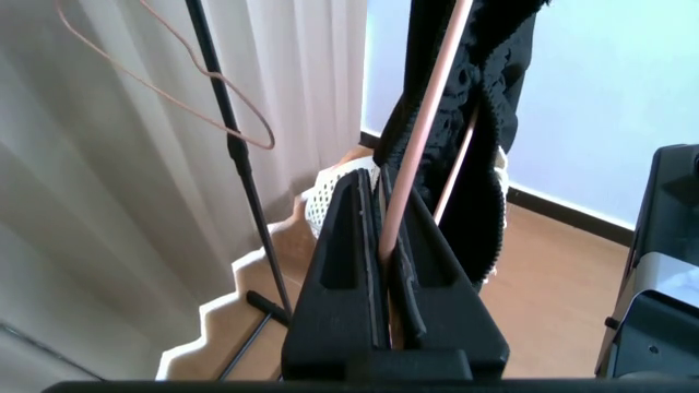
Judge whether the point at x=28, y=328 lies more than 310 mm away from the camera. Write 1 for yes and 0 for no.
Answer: 1
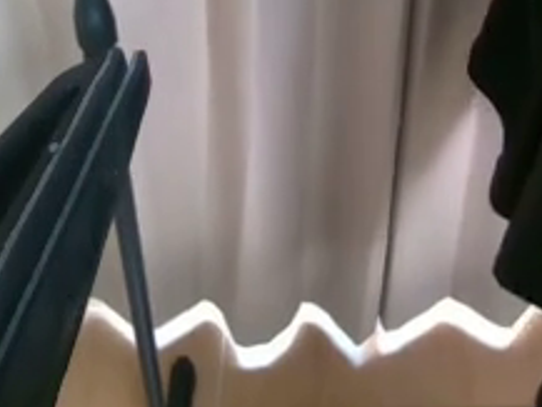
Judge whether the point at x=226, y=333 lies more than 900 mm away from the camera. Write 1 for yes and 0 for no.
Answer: 1
